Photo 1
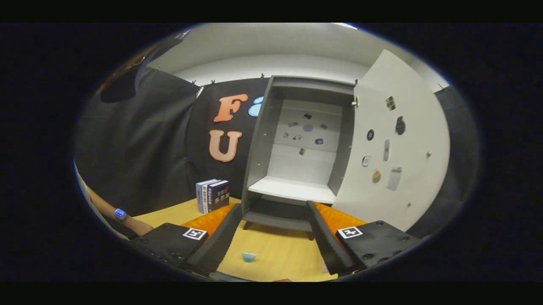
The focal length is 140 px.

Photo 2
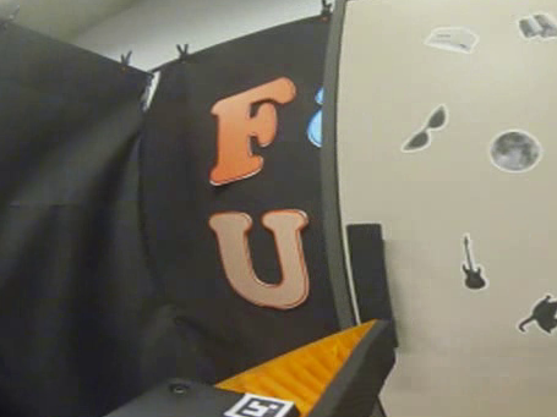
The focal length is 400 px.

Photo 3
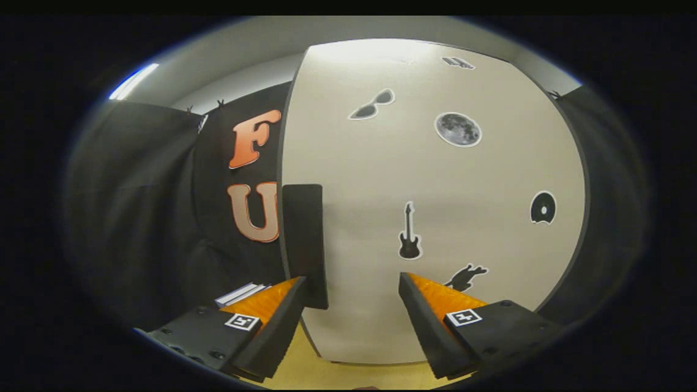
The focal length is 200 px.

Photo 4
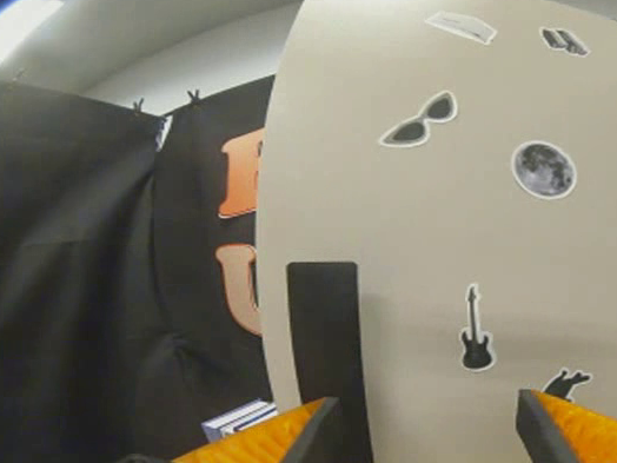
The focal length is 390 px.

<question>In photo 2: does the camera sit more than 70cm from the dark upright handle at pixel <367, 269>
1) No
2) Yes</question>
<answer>1</answer>
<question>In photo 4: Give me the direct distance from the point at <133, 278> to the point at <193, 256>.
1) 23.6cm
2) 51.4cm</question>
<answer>1</answer>
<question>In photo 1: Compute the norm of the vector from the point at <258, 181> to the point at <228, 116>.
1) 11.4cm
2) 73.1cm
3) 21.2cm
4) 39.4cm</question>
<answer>2</answer>
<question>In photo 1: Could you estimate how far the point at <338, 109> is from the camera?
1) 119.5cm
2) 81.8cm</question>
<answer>2</answer>
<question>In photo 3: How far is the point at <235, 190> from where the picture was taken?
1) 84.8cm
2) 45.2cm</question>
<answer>1</answer>
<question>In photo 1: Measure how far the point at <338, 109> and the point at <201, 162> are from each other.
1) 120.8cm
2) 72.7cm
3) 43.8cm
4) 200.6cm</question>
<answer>1</answer>
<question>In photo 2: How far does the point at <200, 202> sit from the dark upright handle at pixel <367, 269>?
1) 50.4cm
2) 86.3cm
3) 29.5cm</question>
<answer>2</answer>
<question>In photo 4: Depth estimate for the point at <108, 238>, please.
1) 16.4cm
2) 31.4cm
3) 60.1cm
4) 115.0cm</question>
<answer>4</answer>
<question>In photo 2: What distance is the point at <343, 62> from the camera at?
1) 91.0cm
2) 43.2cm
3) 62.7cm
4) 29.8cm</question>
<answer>2</answer>
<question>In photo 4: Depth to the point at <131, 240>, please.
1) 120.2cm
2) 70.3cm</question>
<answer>1</answer>
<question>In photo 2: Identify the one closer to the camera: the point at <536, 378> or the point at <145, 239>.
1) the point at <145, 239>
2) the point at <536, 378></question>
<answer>2</answer>
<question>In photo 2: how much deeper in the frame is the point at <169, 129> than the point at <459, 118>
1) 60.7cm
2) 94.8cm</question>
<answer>2</answer>
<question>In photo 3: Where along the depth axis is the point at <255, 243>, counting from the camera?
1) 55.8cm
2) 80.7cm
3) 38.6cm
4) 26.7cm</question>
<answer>2</answer>
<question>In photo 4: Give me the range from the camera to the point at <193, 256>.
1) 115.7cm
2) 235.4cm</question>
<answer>1</answer>
